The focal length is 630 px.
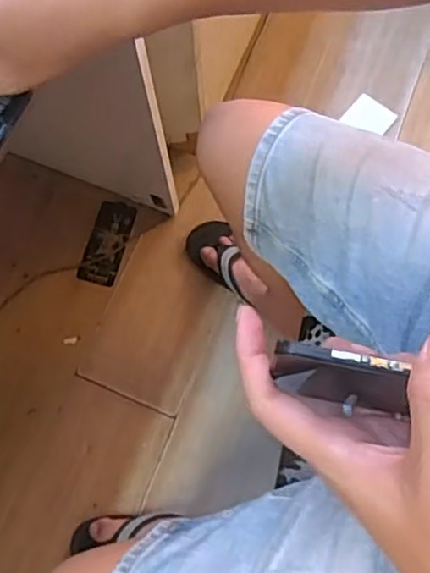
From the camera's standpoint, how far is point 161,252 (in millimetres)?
1132

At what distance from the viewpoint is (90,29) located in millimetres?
332

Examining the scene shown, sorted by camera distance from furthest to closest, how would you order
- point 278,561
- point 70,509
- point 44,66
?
point 70,509 > point 278,561 > point 44,66

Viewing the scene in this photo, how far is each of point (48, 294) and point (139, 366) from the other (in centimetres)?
20.9

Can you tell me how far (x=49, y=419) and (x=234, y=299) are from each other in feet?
1.222

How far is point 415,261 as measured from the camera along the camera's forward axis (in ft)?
1.746

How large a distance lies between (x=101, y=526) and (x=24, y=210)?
54.6 cm

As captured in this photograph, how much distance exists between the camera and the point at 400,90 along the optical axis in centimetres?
123.0

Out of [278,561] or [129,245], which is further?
[129,245]

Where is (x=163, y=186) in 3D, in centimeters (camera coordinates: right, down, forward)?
(-8.8, -17.2, 106.7)

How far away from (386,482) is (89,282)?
90.5 centimetres

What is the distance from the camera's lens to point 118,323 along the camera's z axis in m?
1.123

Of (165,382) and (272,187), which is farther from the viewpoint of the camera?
(165,382)

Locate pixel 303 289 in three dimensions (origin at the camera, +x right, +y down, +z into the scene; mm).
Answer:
(84, 2, 614)

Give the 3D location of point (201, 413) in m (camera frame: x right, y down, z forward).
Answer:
(-0.023, 0.205, 1.073)

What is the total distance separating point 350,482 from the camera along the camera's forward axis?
0.995 feet

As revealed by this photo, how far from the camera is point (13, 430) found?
3.574 feet

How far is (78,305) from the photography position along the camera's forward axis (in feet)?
3.716

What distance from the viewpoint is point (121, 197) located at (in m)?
1.172

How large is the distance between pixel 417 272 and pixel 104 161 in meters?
0.698

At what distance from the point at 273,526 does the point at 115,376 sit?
2.016ft

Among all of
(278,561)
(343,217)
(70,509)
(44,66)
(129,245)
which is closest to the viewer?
(44,66)
